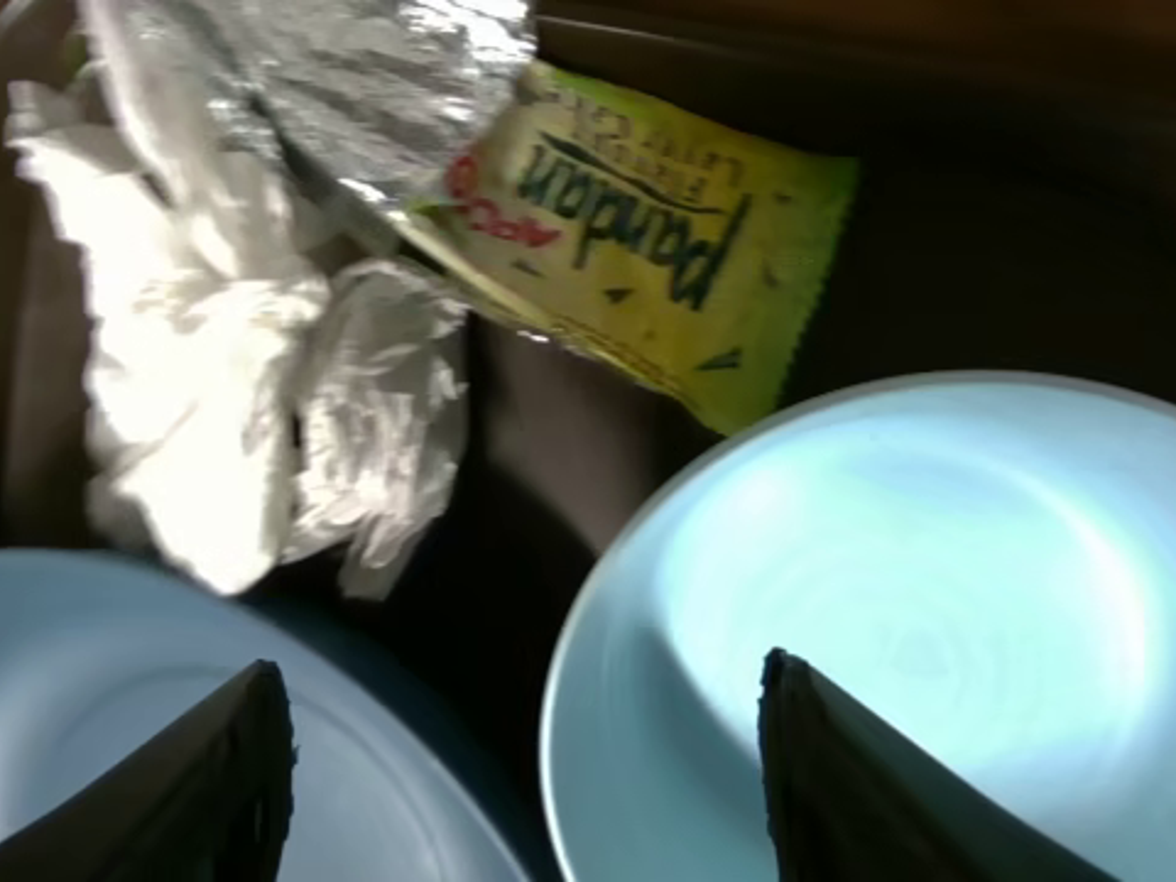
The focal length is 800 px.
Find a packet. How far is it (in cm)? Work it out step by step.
Pixel: (633, 224)
Endpoints: (454, 162), (811, 305)
Size in pixels = sqrt((811 - 454)**2 + (305 - 162)**2) = 385 px
Real size ~ 6.8 cm
Depth = focal length * real size / size in pixels = 800 * 6.8 / 385 = 14.1 cm
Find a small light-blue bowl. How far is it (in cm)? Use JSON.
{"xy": [1003, 540], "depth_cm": 14.6}
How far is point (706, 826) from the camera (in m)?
0.156
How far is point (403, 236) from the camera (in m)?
0.129
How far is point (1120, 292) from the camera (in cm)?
14.3
